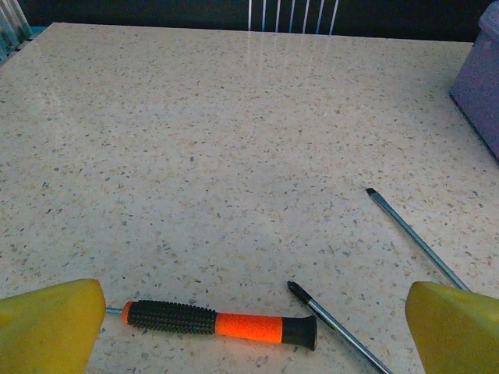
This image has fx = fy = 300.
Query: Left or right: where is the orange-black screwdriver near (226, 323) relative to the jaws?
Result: left
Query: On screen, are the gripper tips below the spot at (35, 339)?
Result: no
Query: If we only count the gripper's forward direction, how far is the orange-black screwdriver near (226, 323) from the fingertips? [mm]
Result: 31
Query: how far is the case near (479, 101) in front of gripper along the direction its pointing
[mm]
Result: 205
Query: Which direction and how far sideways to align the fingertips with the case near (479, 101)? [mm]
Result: right by 197
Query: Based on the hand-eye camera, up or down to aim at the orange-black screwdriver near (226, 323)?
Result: down
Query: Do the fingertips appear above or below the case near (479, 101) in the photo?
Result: below
